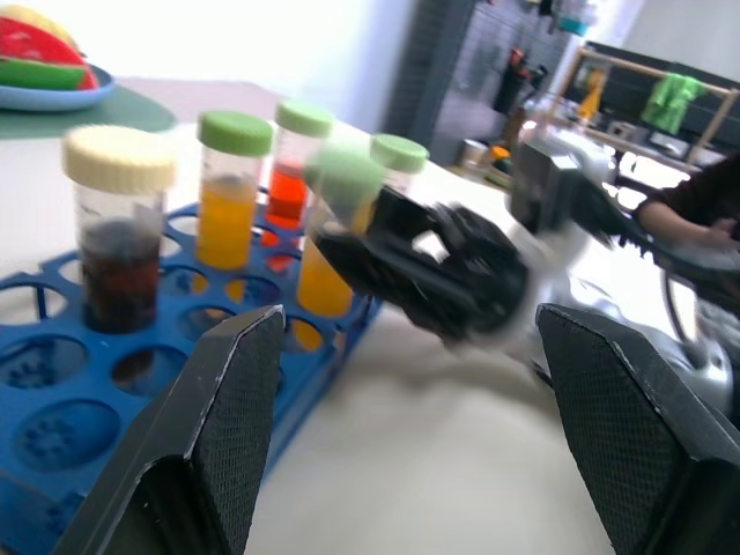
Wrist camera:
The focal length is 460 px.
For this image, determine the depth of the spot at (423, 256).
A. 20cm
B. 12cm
A
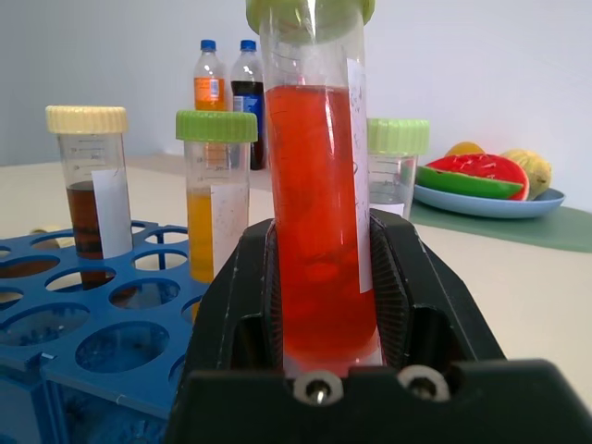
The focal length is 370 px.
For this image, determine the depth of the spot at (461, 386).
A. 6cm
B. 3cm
A
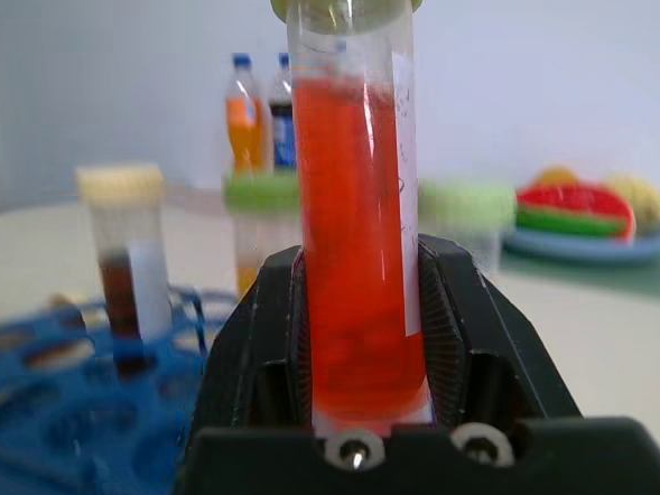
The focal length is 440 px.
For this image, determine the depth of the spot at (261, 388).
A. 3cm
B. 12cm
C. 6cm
C
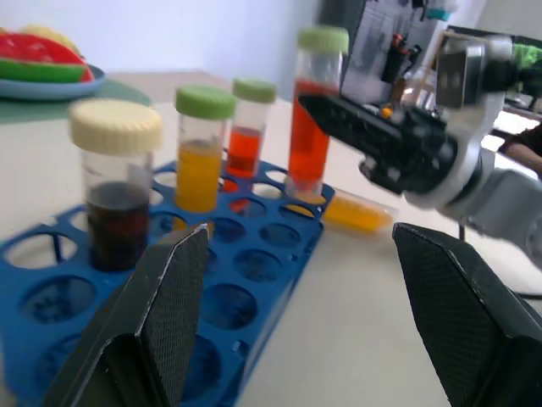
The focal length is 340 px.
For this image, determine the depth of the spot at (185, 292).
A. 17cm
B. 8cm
B
